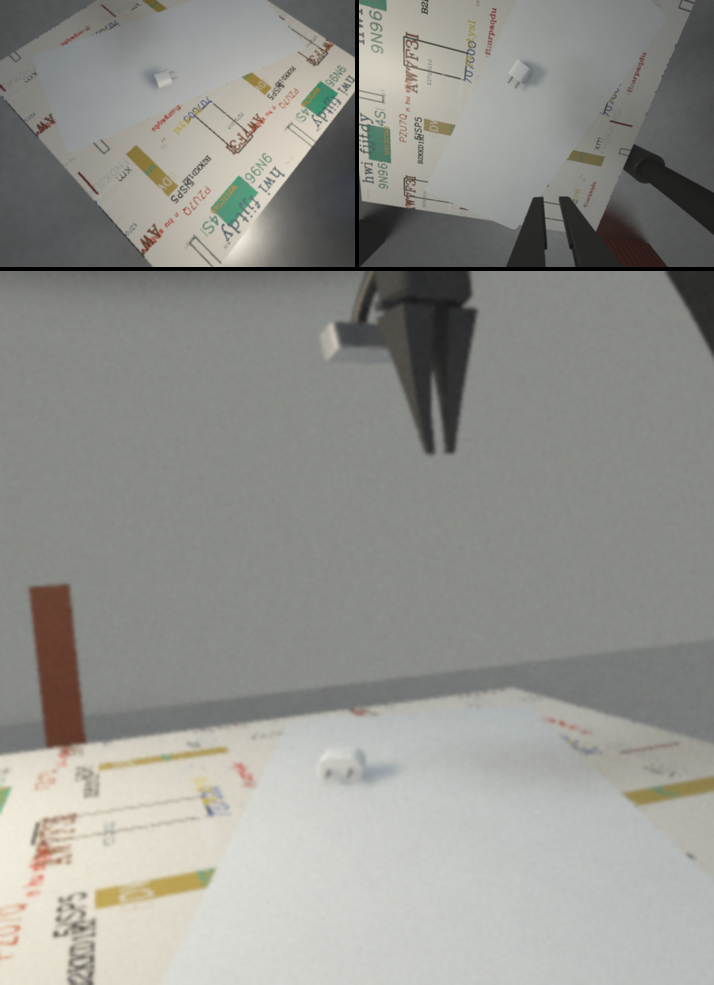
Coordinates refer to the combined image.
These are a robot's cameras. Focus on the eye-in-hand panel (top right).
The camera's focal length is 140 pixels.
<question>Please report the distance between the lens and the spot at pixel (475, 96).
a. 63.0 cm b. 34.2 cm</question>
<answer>b</answer>
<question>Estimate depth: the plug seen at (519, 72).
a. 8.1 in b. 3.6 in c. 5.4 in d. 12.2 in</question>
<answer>d</answer>
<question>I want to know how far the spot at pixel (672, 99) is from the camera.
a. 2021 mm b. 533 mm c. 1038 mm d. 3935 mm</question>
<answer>c</answer>
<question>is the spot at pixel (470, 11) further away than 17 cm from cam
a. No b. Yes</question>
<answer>b</answer>
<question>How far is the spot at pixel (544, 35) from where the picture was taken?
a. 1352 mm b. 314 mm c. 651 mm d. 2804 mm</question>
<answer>b</answer>
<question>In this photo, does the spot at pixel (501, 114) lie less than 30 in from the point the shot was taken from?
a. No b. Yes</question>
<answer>b</answer>
